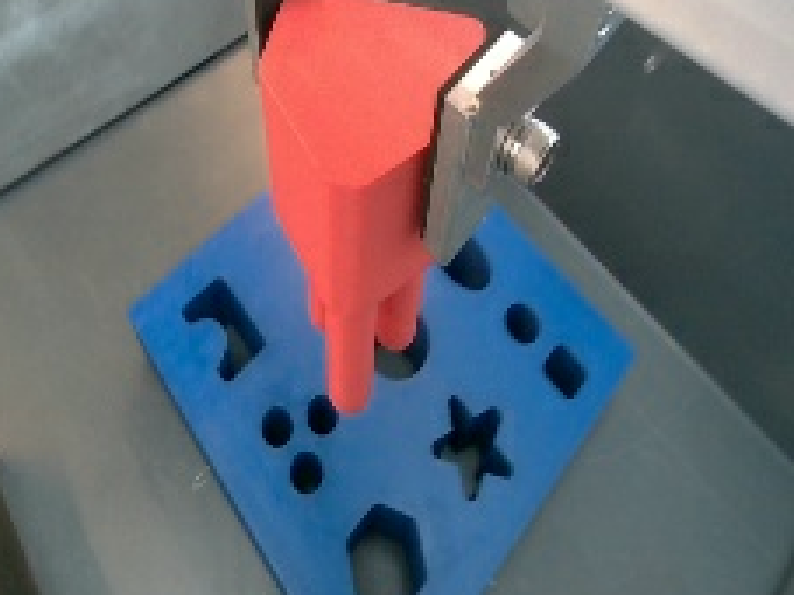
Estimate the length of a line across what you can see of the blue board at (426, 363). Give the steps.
True span ≈ 22.8 cm
Opposite edges: (245, 522), (545, 259)
Apparent span = √((545 − 245)² + (522 − 259)²) = 399 px
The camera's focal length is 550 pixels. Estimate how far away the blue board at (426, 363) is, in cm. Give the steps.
Depth = focal length × true span / apparent span = 550 × 22.8 / 399 = 31.4 cm
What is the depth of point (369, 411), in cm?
31.8
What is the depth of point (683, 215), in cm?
36.9
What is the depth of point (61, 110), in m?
0.450
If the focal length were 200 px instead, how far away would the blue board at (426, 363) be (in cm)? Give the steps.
Depth = focal length × true span / apparent span = 200 × 22.8 / 399 = 11.4 cm
